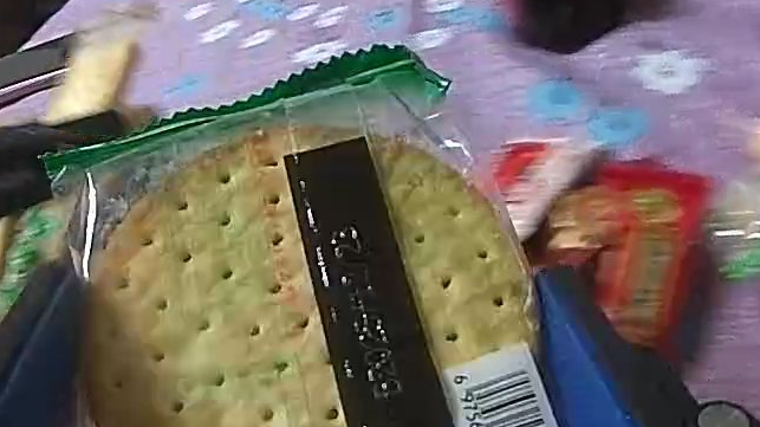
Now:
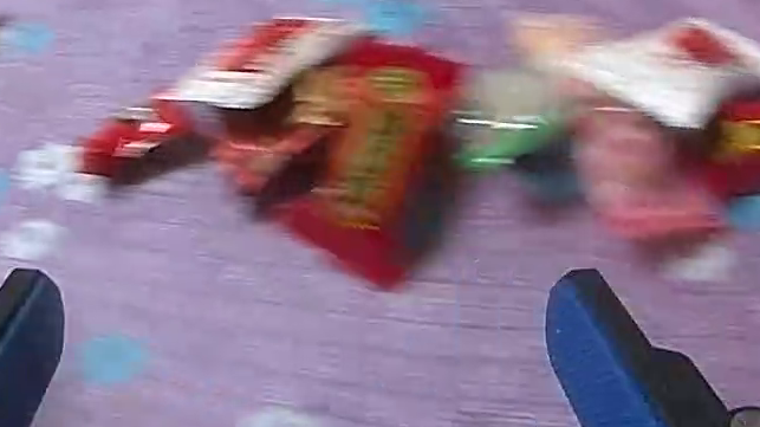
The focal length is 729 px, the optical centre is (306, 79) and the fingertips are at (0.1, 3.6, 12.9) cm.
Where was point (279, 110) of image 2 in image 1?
[542, 238]
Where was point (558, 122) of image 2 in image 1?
out of view
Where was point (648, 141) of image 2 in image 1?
out of view
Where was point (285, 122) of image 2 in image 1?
[548, 249]
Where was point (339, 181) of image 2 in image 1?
[624, 306]
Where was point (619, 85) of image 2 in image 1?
out of view
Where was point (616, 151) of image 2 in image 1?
out of view
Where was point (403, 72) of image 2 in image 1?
[658, 192]
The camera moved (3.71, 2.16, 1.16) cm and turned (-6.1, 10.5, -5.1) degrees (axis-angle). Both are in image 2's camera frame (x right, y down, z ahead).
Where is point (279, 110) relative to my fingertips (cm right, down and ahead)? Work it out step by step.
In image 1: (542, 238)
Lens distortion: too large to triangulate
Depth by eye: about 22.4 cm
Right of the camera = (x - centre x) * depth / focal length = (279 - 306) * 22.4 / 729 = -0.8 cm
Down from the camera = (y - centre y) * depth / focal length = (110 - 79) * 22.4 / 729 = 1.0 cm
Offset = (right, down, depth) - fingertips = (-0.8, 1.0, 22.4) - (0.1, 3.6, 12.9) = (-0.9, -2.6, 9.5) cm
Between the fingers? no
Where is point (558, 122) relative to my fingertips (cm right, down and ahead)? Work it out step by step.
In image 1: out of view, so can't triangulate
Depth by eye: about 18.5 cm
Right of the camera: about 6.7 cm
Down from the camera: about 1.1 cm
Offset = (right, down, depth) - fingertips = (6.7, 1.1, 18.5) - (0.1, 3.6, 12.9) = (6.6, -2.5, 5.6) cm
Between the fingers? no
